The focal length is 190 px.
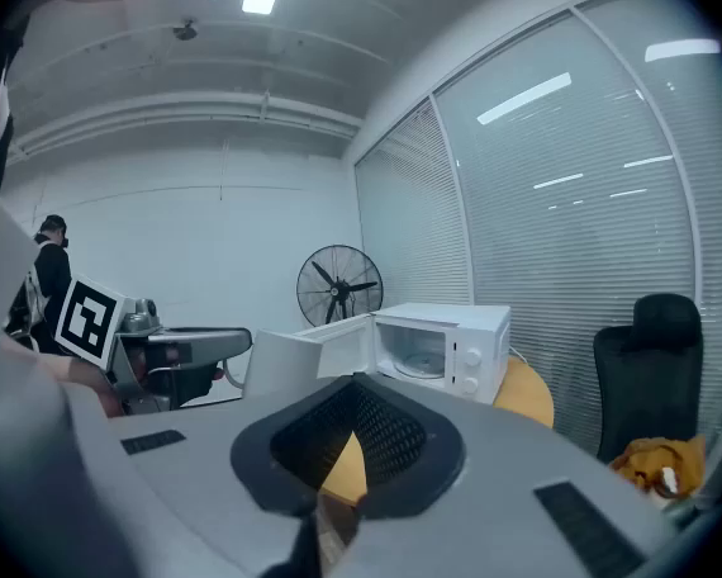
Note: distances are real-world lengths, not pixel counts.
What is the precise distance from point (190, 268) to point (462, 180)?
7.105ft

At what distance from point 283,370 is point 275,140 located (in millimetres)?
2436

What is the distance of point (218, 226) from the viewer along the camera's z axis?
1439mm

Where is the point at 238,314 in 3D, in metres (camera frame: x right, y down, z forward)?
(-1.087, 0.241, 1.525)

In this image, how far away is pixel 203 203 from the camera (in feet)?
4.459

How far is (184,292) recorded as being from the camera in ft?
4.248

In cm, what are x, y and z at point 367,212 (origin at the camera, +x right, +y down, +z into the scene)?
(7.2, -74.9, 179.0)

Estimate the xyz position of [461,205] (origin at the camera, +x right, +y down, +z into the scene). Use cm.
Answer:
(58.7, -47.4, 98.7)

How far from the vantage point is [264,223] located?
5.386 feet

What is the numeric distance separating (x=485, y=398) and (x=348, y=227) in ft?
6.334

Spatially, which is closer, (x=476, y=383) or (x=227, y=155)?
(x=476, y=383)

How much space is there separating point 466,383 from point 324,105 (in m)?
2.623

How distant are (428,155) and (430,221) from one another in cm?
46.8

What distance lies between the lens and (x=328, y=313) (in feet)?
5.312

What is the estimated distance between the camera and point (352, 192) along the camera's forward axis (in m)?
1.938

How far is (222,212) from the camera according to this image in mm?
1452

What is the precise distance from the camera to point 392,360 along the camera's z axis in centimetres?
76.3

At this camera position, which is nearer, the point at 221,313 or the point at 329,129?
the point at 221,313

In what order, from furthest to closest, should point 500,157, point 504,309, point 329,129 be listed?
point 329,129
point 500,157
point 504,309

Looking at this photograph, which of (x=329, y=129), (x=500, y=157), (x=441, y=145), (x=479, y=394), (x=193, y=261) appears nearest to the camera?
(x=479, y=394)

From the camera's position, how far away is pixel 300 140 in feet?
5.926

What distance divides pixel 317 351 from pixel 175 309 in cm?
187.0

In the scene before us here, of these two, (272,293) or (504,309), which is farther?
(272,293)
